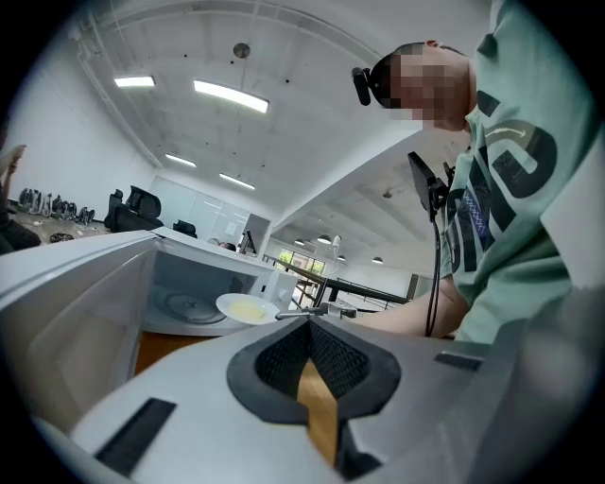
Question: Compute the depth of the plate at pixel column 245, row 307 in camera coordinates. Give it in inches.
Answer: ~12.5 in.

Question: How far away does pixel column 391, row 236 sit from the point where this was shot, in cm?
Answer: ~588.5 cm.

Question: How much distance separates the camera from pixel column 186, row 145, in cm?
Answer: ~364.9 cm.

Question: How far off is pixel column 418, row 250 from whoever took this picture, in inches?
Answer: ~210.8 in.

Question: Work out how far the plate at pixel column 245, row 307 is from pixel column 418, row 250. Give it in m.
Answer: ~7.155 m.

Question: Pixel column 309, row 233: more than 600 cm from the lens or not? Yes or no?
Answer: Yes.

